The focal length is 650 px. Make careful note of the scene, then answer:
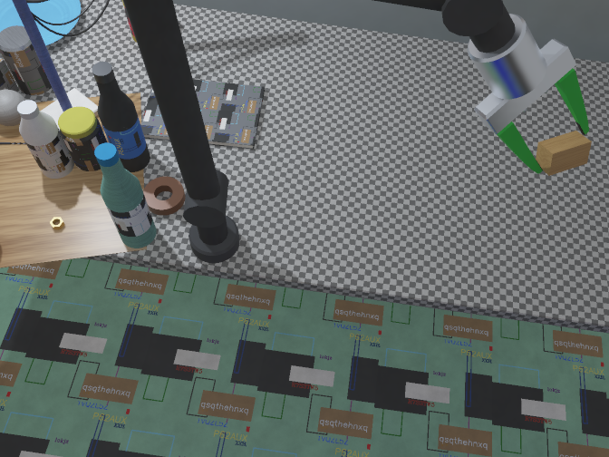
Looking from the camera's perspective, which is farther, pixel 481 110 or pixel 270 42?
pixel 270 42

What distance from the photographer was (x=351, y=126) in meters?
1.25

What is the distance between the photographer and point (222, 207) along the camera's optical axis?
972 mm

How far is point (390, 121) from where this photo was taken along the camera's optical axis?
1.26m

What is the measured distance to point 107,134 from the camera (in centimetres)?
110.8

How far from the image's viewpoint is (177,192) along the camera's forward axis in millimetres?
1147

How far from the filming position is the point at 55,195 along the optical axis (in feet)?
3.81

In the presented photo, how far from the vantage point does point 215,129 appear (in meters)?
1.23

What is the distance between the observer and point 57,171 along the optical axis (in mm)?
1163

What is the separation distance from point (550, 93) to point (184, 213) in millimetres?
805

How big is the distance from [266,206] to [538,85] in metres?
0.54

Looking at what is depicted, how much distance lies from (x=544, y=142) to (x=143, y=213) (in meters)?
0.62

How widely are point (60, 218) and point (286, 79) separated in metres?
0.51

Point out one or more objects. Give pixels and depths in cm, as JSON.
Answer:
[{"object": "ball", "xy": [5, 107], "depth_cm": 118.4}, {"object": "bottle", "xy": [124, 199], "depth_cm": 98.8}]

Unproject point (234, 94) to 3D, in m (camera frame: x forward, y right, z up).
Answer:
(1.272, -0.137, 0.262)

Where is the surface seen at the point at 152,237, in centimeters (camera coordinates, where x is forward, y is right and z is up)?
(111.1, -25.7, -1.5)
